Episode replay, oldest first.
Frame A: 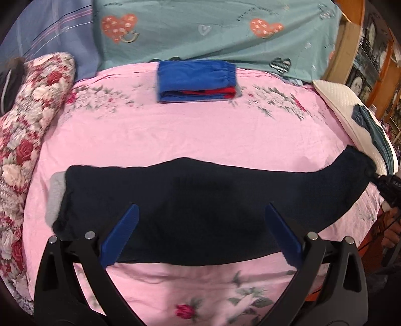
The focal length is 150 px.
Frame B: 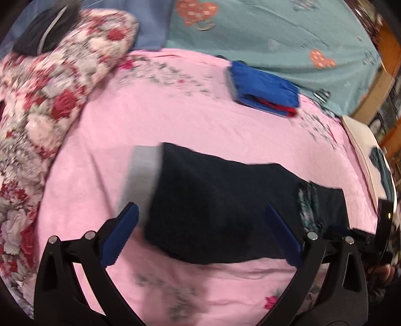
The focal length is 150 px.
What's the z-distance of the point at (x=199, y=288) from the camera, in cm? 14.3
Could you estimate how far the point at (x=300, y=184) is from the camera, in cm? 26.5
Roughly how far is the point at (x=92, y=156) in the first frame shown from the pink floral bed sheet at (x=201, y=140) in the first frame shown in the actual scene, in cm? 24.3
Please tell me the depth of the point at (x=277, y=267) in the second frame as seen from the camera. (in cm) 17.4
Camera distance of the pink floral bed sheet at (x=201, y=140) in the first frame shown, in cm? 33.4
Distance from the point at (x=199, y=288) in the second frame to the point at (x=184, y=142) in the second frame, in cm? 23.6
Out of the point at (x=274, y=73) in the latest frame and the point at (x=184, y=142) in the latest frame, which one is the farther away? point at (x=274, y=73) in the latest frame
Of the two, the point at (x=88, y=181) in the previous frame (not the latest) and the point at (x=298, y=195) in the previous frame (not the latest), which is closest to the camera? point at (x=88, y=181) in the previous frame (not the latest)
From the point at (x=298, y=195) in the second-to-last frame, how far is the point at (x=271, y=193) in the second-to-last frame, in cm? 6.4
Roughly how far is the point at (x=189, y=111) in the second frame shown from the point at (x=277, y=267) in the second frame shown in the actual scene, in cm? 34.9
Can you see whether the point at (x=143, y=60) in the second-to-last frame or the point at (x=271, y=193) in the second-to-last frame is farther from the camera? point at (x=143, y=60) in the second-to-last frame
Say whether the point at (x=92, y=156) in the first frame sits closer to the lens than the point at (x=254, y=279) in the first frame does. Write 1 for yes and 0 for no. 0
